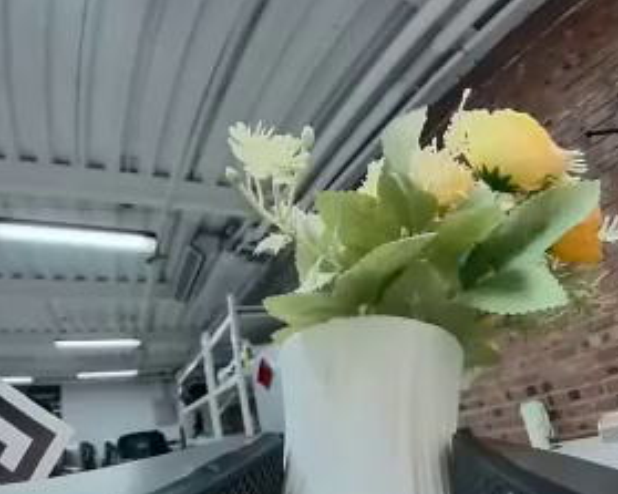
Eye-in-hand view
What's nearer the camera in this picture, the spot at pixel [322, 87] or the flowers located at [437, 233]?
the flowers located at [437, 233]
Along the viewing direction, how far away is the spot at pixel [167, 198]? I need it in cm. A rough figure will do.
240 cm
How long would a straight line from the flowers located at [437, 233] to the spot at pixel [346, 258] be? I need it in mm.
30 mm
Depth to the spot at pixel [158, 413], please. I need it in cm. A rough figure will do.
433 cm
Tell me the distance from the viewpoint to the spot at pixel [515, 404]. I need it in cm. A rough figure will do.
115 cm
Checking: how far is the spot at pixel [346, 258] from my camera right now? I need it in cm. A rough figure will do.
11 cm
